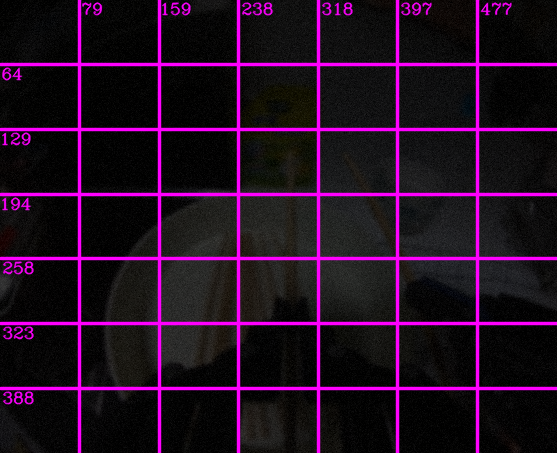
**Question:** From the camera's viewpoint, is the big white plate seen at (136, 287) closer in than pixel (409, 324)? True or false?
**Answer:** False.

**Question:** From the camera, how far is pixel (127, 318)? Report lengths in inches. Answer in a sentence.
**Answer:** Its depth is about 7.6 inches.

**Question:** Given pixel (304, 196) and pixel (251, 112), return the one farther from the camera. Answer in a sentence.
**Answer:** My answer is pixel (304, 196).

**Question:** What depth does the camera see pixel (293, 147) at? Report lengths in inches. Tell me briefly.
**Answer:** Maybe 14.8 inches.

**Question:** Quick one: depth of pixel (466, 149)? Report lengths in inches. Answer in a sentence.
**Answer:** Pixel (466, 149) sits about 13.4 inches away.

